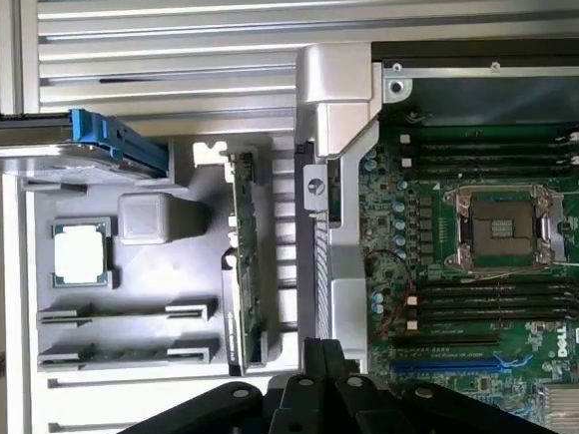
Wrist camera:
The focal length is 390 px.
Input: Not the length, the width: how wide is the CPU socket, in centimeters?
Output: 8.5 cm
